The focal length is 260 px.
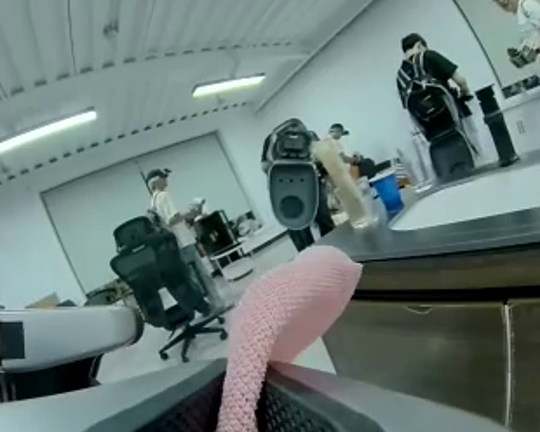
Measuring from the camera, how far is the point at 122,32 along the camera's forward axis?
198.7cm

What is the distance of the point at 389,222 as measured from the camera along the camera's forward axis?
0.536 m

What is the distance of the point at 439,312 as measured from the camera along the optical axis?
1.151ft

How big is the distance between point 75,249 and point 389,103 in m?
5.236

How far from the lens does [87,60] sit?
80.24 inches

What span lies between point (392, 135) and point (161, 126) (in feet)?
12.606

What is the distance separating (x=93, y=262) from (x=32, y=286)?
105.7 centimetres

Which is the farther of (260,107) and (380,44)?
(260,107)

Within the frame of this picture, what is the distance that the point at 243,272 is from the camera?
12.247 feet

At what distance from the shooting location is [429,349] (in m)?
0.380

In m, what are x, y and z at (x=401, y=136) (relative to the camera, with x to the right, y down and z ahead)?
(1.893, -1.139, 3.601)

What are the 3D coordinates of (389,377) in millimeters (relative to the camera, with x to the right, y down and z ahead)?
(250, 321, 467)

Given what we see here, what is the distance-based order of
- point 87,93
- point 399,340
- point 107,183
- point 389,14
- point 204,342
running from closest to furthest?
point 399,340 → point 204,342 → point 87,93 → point 389,14 → point 107,183

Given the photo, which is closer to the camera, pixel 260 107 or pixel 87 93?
pixel 87 93

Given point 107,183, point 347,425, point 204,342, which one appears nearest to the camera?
point 347,425

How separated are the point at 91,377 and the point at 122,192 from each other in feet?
15.160

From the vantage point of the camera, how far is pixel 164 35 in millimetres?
2351

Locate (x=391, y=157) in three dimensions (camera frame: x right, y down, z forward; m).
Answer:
(1.822, -0.880, 3.832)

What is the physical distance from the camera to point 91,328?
4.46 inches

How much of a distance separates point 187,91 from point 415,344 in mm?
4242

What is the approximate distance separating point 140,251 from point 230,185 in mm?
3458

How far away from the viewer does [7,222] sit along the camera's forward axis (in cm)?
293.1
